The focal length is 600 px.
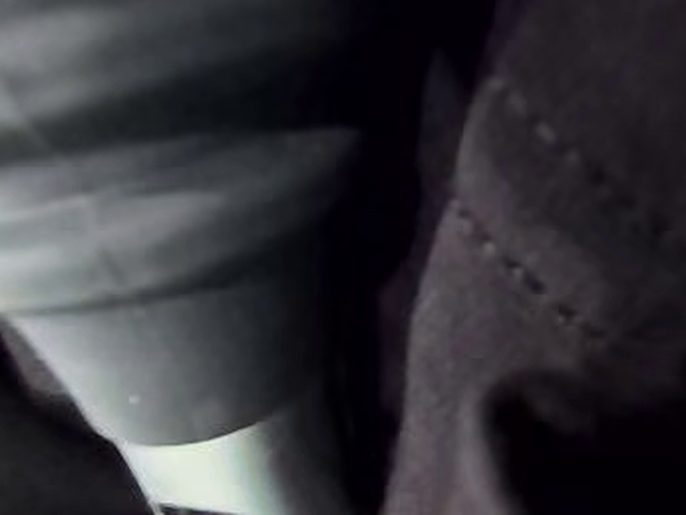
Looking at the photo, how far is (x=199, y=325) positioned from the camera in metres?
0.071

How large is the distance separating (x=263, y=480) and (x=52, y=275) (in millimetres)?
36

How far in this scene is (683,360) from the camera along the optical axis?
71mm

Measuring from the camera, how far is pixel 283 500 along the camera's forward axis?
0.261 feet

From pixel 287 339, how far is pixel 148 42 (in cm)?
3.7

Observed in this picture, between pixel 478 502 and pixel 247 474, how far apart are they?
3.2cm

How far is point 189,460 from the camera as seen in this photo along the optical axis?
0.253ft

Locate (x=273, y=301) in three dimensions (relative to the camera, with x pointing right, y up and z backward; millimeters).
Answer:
(-8, -5, -73)

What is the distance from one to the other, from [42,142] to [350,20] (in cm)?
3.3

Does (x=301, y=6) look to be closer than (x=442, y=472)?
Yes

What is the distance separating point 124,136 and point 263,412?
37 mm

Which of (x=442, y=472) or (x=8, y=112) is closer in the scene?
(x=8, y=112)

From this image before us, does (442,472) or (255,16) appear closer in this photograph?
(255,16)

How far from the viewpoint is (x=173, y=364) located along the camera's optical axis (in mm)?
73

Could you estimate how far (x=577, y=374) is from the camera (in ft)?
0.238

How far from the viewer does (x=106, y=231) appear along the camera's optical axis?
2.52 inches

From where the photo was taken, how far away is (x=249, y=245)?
67 millimetres

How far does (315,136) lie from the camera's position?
6.8 centimetres

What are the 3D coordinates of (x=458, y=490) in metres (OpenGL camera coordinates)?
(0.012, -0.025, -0.062)

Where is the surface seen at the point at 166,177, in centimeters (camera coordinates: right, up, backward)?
(-1.8, 0.8, -6.4)

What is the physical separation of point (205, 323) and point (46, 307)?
1.7 centimetres
